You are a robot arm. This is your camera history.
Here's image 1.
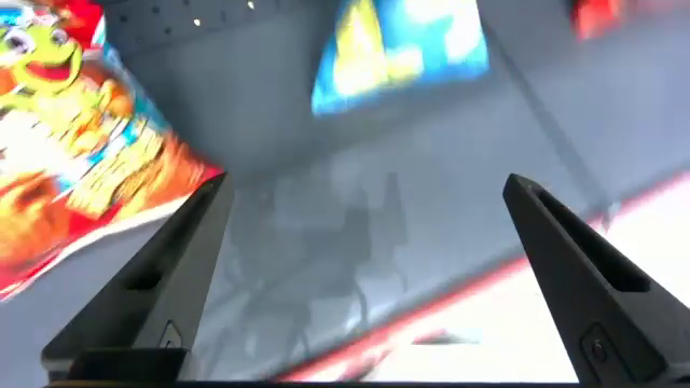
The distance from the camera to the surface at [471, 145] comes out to 30 cm.
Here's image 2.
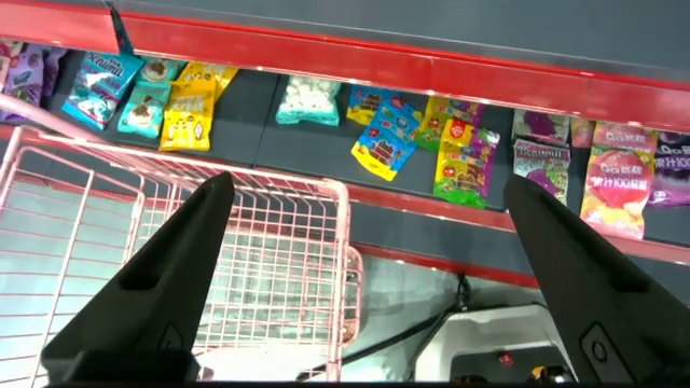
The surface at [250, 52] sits 34 cm from the camera.
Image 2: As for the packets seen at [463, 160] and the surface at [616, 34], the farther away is the packets seen at [463, 160].
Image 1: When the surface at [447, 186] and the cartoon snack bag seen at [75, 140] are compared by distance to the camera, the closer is the cartoon snack bag seen at [75, 140].
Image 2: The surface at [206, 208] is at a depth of 11 cm.
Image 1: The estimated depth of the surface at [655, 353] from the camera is 6 cm.
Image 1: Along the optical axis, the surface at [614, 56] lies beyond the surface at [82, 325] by 26 cm.
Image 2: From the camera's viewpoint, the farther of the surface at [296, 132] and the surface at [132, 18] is the surface at [296, 132].
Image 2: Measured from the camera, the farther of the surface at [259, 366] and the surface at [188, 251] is the surface at [259, 366].
